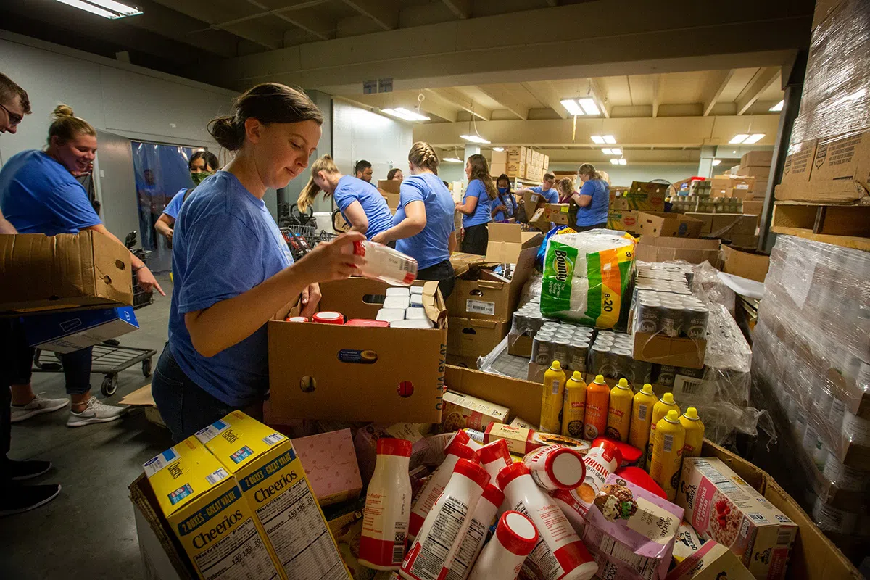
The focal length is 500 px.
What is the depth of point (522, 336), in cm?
176.9
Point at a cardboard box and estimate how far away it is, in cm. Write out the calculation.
Pixel: (358, 361)
Opposite edges: (270, 367), (444, 354)
Size in pixels = sqrt((444 - 270)^2 + (367 - 354)^2) = 174 px
Actual size ≈ 38.4 cm
Depth = focal length * actual size / size in pixels = 500 * 38.4 / 174 = 110.3 cm
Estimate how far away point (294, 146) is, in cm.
108.3
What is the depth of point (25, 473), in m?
1.89
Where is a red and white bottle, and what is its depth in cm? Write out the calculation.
Pixel: (386, 507)
Opposite edges: (379, 568), (395, 439)
Size in pixels = sqrt((395 - 379)^2 + (568 - 439)^2) = 130 px
Actual size ≈ 24.2 cm
Depth = focal length * actual size / size in pixels = 500 * 24.2 / 130 = 93.1 cm
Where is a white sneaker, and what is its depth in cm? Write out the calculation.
Pixel: (95, 414)
Opposite edges: (66, 420), (126, 408)
Size in pixels = sqrt((126 - 66)^2 + (420 - 408)^2) = 61 px
Actual size ≈ 28.7 cm
Depth = focal length * actual size / size in pixels = 500 * 28.7 / 61 = 235.2 cm
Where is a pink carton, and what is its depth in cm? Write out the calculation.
Pixel: (330, 465)
Opposite edges: (316, 435), (346, 500)
Size in pixels = sqrt((346 - 316)^2 + (500 - 435)^2) = 72 px
Actual size ≈ 15.2 cm
Depth = focal length * actual size / size in pixels = 500 * 15.2 / 72 = 105.6 cm
